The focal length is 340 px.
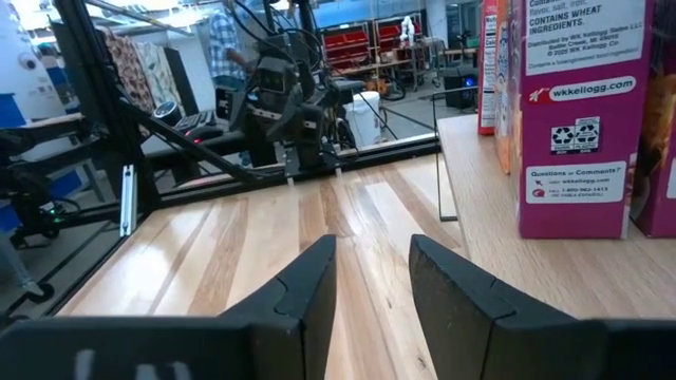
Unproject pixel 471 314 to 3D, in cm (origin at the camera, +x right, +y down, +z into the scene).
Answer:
(2.5, 2.4, 6.6)

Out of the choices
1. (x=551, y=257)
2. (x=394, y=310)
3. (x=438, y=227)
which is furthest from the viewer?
(x=438, y=227)

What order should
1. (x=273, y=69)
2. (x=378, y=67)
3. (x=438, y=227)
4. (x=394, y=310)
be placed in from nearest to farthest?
(x=394, y=310)
(x=438, y=227)
(x=273, y=69)
(x=378, y=67)

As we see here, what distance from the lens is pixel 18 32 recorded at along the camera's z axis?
2622 millimetres

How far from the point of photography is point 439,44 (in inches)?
156.66

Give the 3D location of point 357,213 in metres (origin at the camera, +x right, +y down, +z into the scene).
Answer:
(0.024, 0.034, 0.524)

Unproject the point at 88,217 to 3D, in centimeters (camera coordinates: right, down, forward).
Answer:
(-51.9, 5.5, 69.0)

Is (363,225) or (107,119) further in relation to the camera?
(107,119)

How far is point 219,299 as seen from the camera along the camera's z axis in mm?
384

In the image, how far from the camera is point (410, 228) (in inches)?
18.14

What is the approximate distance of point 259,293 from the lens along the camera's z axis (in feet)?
0.220

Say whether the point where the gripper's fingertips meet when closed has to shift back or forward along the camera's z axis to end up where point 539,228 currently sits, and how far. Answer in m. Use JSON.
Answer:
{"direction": "forward", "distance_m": 0.035}

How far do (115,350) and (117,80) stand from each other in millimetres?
776

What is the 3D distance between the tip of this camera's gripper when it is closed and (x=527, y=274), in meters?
0.063

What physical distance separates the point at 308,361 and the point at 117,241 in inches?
25.53

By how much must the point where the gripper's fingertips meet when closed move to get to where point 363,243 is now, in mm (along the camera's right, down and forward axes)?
(18, 49, 337)

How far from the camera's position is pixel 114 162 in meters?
0.684

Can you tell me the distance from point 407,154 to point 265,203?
314 millimetres

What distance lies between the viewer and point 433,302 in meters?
0.084

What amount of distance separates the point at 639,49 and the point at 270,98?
0.528m

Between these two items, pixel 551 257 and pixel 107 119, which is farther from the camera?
pixel 107 119

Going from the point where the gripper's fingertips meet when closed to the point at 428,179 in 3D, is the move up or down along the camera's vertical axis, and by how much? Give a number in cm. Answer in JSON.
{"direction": "up", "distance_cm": 3.8}

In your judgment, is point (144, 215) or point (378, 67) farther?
point (378, 67)

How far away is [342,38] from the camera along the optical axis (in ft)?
12.907

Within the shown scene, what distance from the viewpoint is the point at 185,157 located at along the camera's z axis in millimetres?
850

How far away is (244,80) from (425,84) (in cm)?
390.2

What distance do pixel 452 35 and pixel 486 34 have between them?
420.8 cm
